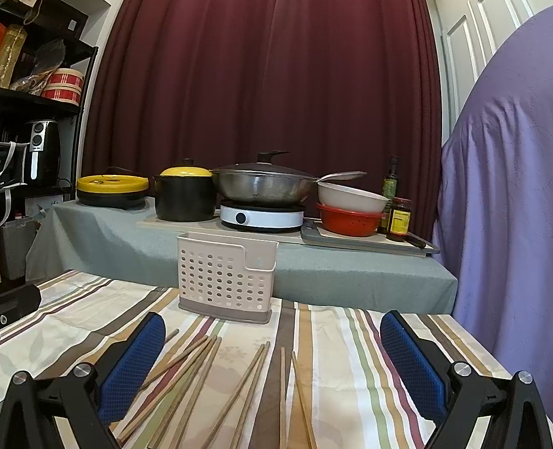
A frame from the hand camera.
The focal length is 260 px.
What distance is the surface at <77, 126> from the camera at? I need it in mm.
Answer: About 932 mm.
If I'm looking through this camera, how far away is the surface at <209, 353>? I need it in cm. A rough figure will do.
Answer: It's about 35 cm away.
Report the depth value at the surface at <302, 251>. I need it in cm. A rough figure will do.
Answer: 66 cm, roughly.
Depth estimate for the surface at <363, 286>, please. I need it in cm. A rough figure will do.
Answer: 59 cm, roughly.
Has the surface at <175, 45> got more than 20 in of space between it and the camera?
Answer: Yes.
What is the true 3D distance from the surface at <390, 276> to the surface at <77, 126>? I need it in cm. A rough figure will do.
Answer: Looks like 143 cm.
